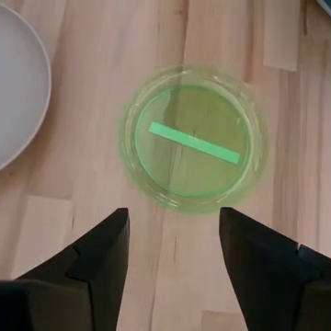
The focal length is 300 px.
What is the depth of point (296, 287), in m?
0.062
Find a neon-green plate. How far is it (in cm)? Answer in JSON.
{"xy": [194, 138], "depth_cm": 31.0}
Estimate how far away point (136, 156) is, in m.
0.300
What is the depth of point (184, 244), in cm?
28.8
